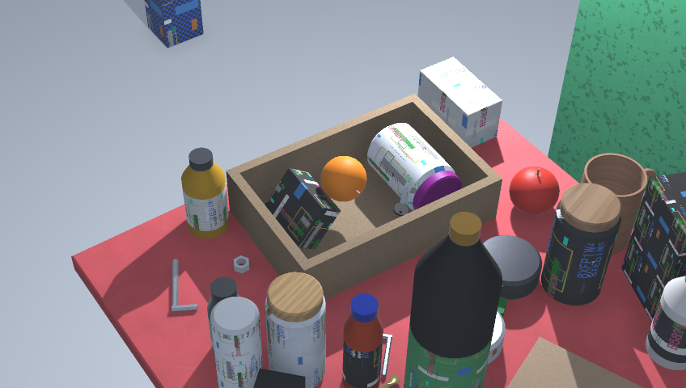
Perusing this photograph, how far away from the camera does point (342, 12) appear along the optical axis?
328.3 cm

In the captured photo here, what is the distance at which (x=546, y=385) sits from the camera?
1228mm

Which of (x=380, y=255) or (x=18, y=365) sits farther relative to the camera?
(x=18, y=365)

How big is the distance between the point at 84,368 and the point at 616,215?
146.6 cm

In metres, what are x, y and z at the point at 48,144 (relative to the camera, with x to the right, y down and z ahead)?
(-0.788, -0.133, 2.852)

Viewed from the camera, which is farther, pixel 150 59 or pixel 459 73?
pixel 150 59

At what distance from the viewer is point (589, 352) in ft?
4.23

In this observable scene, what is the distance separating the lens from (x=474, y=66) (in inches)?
122.29

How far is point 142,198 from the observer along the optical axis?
106.92 inches

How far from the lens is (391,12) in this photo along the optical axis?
3.29m

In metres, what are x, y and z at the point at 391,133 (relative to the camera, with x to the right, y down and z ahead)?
(0.065, -0.081, 1.439)

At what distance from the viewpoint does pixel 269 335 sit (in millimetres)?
1185

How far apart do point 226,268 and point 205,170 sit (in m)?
0.13

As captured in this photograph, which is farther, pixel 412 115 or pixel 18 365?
pixel 18 365

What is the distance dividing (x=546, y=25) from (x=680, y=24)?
1696 mm

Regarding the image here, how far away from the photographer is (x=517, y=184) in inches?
55.76

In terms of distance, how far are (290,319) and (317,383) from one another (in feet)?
0.44
